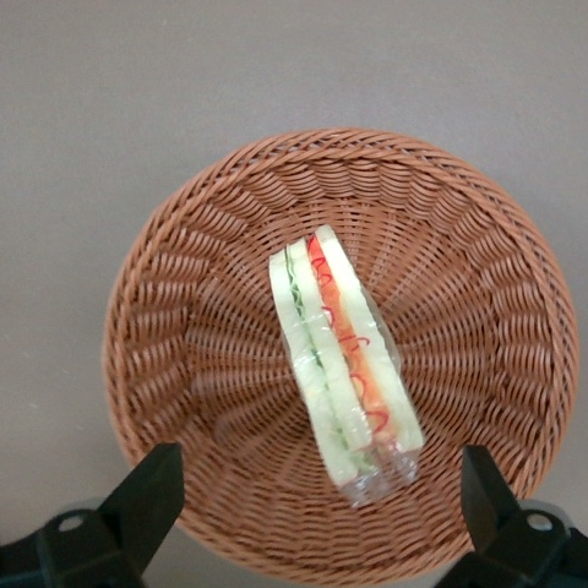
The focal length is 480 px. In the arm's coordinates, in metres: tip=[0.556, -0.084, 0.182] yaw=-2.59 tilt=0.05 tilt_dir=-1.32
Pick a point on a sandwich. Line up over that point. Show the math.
Sandwich: at (339, 358)
Spot straight below the gripper: (333, 389)
Error right in the image ≈ 0.003 m
Error up in the image ≈ 0.013 m
Image right, in the arm's axes = (cos(yaw), sin(yaw)) = (cos(-2.59), sin(-2.59)) = (-0.852, -0.524)
Image up, in the arm's axes = (-sin(yaw), cos(yaw)) = (0.524, -0.852)
Move = error right * image right + error up * image up = 0.003 * (-0.852, -0.524) + 0.013 * (0.524, -0.852) = (0.004, -0.013) m
Target = tip + move = (0.556, -0.084) + (0.004, -0.013) = (0.560, -0.097) m
Distance to move = sqrt(0.004^2 + (-0.013)^2) = 0.014 m
Lined up to begin with (within 0.02 m)? 0.014 < 0.02, so yes
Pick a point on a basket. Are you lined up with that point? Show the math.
Basket: at (197, 244)
Spot straight below the gripper: (333, 389)
Error right in the image ≈ -0.086 m
Error up in the image ≈ 0.073 m
Image right, in the arm's axes = (cos(yaw), sin(yaw)) = (cos(-2.59), sin(-2.59)) = (-0.852, -0.524)
Image up, in the arm's axes = (-sin(yaw), cos(yaw)) = (0.524, -0.852)
Move = error right * image right + error up * image up = -0.086 * (-0.852, -0.524) + 0.073 * (0.524, -0.852) = (0.112, -0.017) m
Target = tip + move = (0.556, -0.084) + (0.112, -0.017) = (0.668, -0.101) m
Distance to move = sqrt(0.112^2 + (-0.017)^2) = 0.113 m
Lined up (within 0.02 m)? 0.113 >= 0.02, so no
